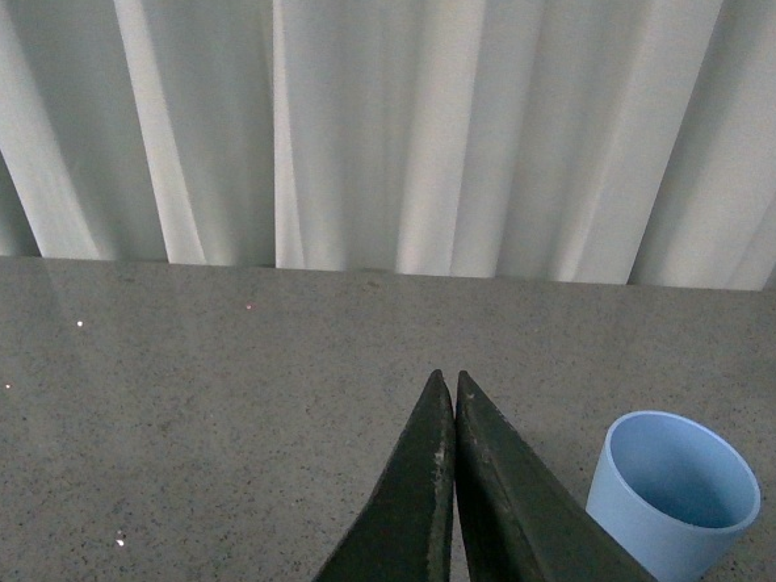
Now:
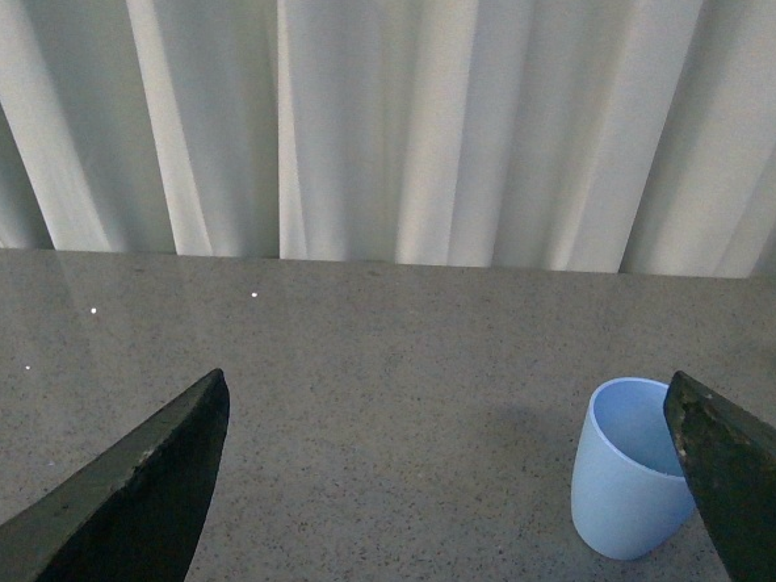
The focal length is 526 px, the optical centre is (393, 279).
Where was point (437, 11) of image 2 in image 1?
[442, 11]
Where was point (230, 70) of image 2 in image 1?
[223, 72]
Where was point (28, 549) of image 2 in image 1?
on the gripper
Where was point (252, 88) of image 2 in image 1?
[247, 91]
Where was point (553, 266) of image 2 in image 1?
[560, 276]
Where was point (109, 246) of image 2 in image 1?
[98, 253]
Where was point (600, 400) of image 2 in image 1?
[618, 436]
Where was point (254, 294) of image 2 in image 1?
[248, 307]
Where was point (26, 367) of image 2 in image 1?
[7, 385]
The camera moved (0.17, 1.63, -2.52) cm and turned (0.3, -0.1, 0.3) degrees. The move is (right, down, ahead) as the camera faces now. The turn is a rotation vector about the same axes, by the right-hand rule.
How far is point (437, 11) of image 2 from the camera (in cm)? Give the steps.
Same point in image 1: (442, 11)
Lens distortion: small
Corrected for the turn = (442, 11) rotated by (-0.3, 0.1, -0.3) degrees = (441, 14)
Parallax in x = 441 - 437 = 4 px, too small to triangulate
Depth ≈ 50.2 cm
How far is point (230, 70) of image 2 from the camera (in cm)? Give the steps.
Same point in image 1: (223, 72)
Lens distortion: small
Corrected for the turn = (223, 72) rotated by (-0.3, 0.1, -0.3) degrees = (223, 76)
Parallax in x = 223 - 230 = -7 px, too small to triangulate
Depth ≈ 56.2 cm
